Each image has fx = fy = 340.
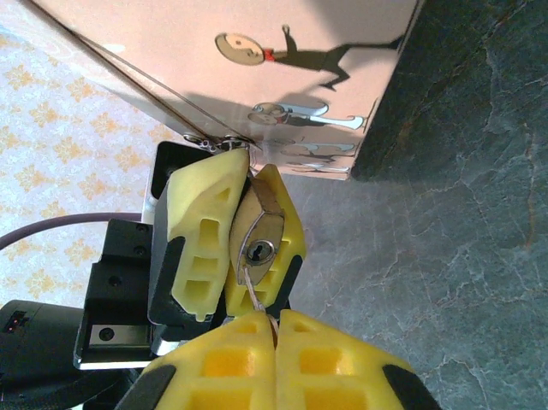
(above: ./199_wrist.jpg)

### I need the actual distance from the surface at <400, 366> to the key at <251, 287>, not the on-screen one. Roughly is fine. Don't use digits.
seven centimetres

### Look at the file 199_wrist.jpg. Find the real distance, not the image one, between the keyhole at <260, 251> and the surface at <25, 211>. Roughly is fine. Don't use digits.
seventy-seven centimetres

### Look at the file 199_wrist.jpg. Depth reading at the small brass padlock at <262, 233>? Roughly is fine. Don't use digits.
eleven centimetres

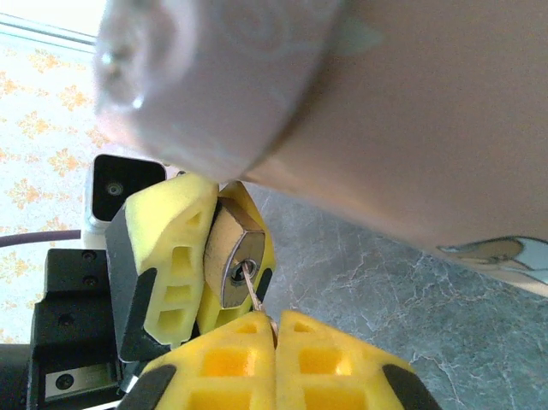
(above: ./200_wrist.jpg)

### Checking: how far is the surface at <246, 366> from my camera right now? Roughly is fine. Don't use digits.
seven centimetres

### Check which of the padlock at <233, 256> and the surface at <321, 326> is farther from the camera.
the padlock at <233, 256>

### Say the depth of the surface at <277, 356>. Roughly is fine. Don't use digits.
seven centimetres

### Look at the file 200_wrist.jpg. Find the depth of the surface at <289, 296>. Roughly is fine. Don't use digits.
twenty-eight centimetres

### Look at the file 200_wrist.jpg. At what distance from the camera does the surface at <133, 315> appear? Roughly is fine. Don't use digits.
eleven centimetres

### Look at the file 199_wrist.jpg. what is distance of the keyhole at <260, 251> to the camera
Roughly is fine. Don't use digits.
twelve centimetres

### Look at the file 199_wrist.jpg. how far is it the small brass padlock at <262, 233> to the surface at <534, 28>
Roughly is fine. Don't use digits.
thirteen centimetres

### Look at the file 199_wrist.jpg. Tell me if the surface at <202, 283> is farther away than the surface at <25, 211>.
nope

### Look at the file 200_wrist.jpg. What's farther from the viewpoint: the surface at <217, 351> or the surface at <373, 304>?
the surface at <373, 304>

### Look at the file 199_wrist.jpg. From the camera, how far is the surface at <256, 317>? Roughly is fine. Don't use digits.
nine centimetres

